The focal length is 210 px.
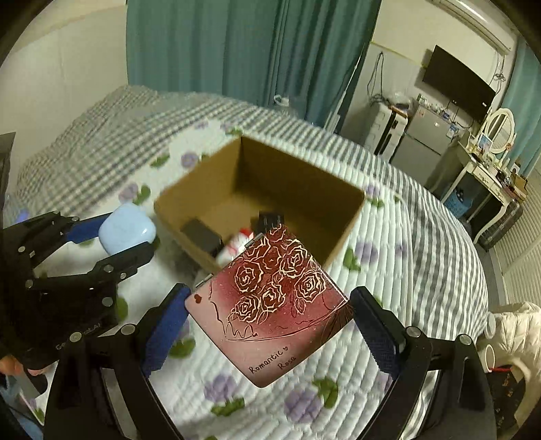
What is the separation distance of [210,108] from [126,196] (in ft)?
1.173

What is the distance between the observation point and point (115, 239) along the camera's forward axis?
13.3 cm

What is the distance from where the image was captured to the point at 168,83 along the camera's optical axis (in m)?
0.984

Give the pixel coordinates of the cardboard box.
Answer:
(343,230)

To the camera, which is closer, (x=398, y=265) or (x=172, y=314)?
(x=172, y=314)

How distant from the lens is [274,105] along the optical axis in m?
1.502

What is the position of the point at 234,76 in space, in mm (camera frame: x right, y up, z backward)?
(-300, 1203, -1448)

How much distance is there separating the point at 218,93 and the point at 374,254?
5.274 ft

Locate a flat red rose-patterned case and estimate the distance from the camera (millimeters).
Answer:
[272, 312], 97 millimeters

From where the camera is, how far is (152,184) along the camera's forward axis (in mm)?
364

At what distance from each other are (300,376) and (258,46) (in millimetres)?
2214

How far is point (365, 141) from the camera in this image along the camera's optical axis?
5.124ft

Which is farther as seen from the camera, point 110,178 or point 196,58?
point 196,58

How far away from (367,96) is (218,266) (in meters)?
2.114

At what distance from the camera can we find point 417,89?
129.0 cm

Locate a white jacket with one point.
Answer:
(514, 329)

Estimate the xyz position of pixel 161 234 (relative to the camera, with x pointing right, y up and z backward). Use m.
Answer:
(-0.187, -0.024, -0.327)

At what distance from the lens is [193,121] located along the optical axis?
47.2 cm

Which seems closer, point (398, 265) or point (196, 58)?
point (398, 265)

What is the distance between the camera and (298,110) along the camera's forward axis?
1948 mm
